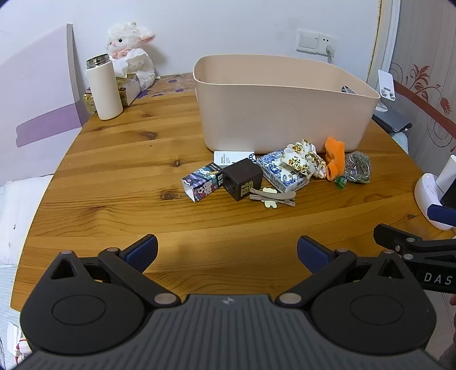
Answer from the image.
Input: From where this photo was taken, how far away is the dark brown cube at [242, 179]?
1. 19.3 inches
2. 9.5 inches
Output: 2
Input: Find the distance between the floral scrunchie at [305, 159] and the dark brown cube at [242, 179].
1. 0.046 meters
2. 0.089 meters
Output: 2
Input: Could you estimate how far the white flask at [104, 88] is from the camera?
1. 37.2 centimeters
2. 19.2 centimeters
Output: 1
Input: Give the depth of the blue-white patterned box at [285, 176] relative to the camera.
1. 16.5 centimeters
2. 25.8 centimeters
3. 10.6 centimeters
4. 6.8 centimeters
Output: 2
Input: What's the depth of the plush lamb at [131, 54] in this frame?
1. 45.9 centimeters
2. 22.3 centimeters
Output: 1
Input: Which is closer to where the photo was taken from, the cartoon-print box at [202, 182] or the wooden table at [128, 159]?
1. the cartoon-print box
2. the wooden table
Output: 1
